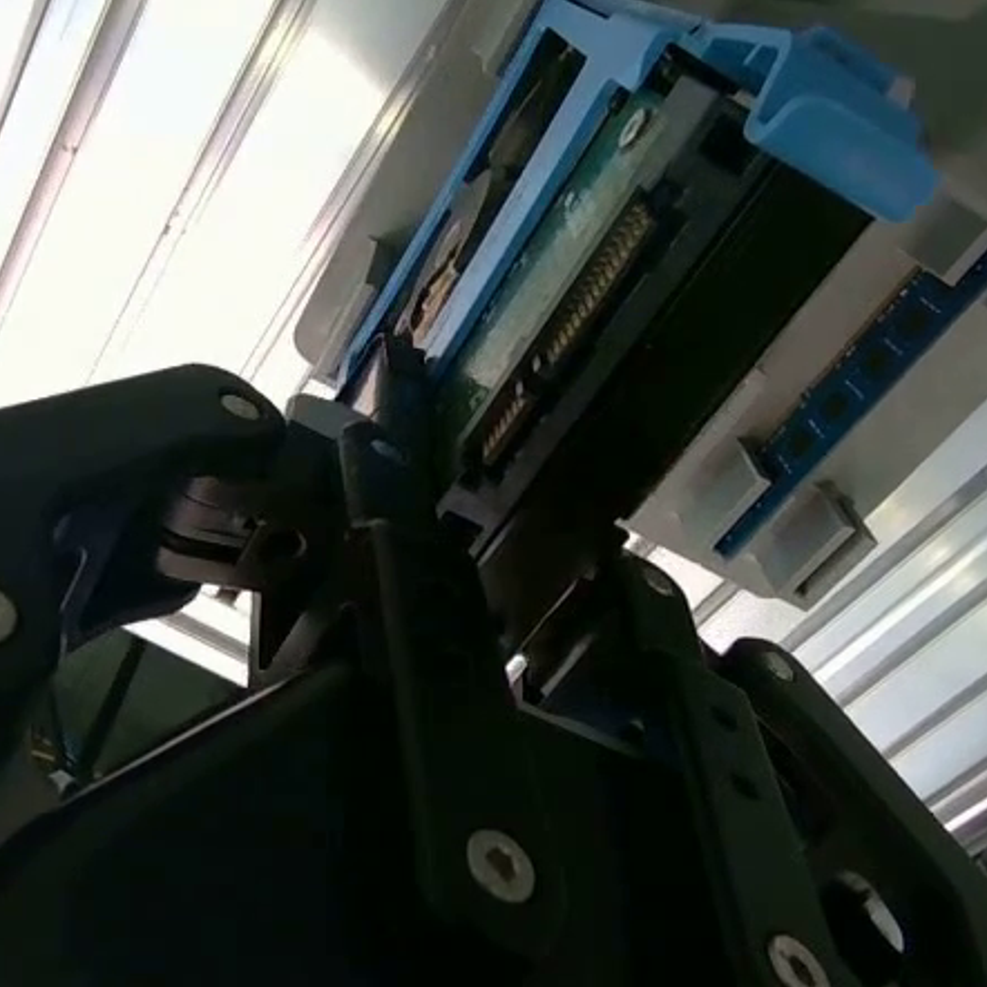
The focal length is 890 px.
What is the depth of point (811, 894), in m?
0.08
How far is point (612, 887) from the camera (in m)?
0.08
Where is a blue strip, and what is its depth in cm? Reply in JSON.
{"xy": [930, 302], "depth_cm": 25.8}
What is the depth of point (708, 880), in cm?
7.3
